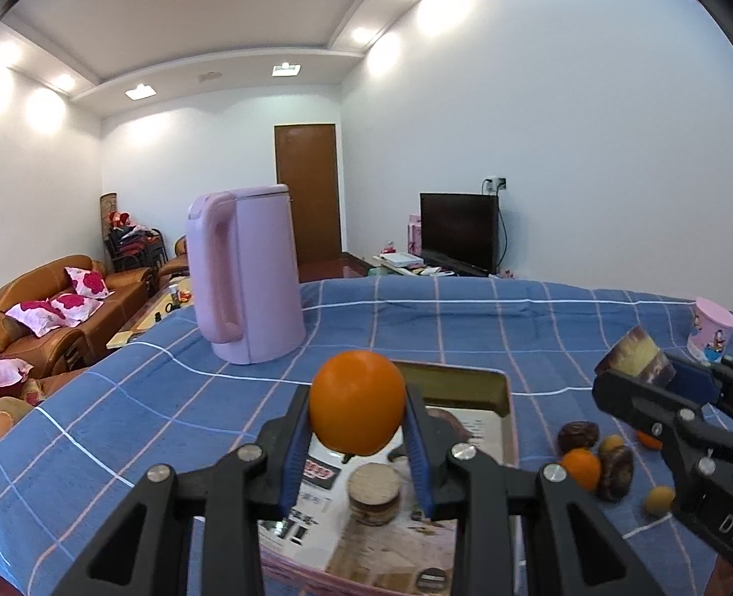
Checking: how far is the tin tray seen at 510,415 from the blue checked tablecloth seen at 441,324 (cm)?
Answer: 23.0 cm.
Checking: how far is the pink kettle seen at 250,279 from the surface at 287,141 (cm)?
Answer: 422.6 cm.
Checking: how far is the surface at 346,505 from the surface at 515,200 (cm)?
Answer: 173.8 cm.
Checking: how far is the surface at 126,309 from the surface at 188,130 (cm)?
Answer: 269.1 cm.
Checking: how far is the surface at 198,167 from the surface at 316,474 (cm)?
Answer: 436.8 cm.
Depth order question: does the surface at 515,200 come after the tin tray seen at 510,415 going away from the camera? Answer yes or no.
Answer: Yes.
